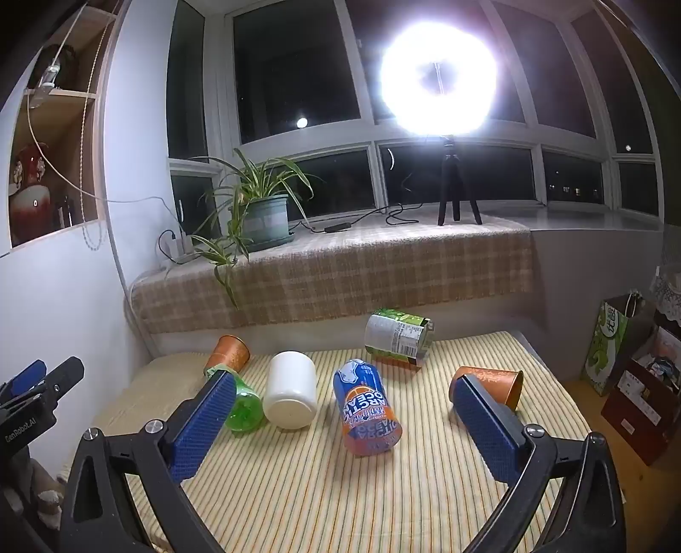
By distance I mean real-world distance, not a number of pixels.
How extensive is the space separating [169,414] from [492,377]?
1.655ft

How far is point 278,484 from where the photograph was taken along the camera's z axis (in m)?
0.237

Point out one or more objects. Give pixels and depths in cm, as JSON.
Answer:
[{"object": "blue-orange cup", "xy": [368, 411], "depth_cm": 26.0}, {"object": "white cup", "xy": [292, 389], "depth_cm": 30.7}, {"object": "tripod", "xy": [450, 174], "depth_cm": 49.2}, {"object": "green-and-white printed cup", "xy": [398, 336], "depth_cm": 39.5}, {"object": "potted plant", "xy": [264, 217], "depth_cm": 56.7}, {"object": "striped mat", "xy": [324, 489], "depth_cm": 22.8}]

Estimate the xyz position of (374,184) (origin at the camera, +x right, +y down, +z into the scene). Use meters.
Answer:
(0.150, -0.513, 1.140)

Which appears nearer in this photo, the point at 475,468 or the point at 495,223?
the point at 475,468

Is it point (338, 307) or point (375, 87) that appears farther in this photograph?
point (375, 87)

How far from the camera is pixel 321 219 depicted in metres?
1.205

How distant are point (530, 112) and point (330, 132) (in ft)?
3.690

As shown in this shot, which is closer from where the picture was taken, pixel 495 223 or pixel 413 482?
pixel 413 482

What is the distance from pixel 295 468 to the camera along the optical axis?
0.847 feet

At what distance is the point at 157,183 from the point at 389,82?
0.749 metres

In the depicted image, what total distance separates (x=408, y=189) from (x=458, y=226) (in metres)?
0.765

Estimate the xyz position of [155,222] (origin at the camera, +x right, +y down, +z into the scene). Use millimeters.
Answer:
(-583, -224, 644)

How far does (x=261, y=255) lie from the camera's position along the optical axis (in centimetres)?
49.9

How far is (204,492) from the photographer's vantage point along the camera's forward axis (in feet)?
0.705

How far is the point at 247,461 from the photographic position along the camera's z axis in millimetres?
269

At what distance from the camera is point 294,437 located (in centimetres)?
30.8

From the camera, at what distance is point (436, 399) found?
1.100 ft
